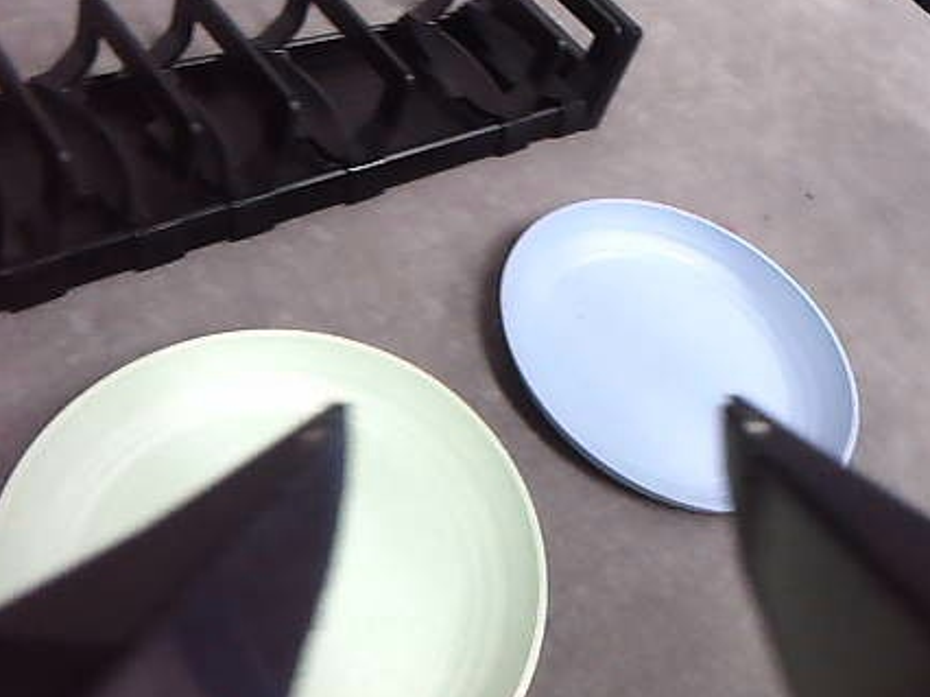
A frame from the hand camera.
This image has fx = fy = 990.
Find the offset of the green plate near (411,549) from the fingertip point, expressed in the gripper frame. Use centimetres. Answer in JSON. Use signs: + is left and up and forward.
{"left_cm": 5.1, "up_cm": -19.0, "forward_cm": 21.8}
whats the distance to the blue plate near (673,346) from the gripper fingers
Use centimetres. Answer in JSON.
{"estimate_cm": 41.2}
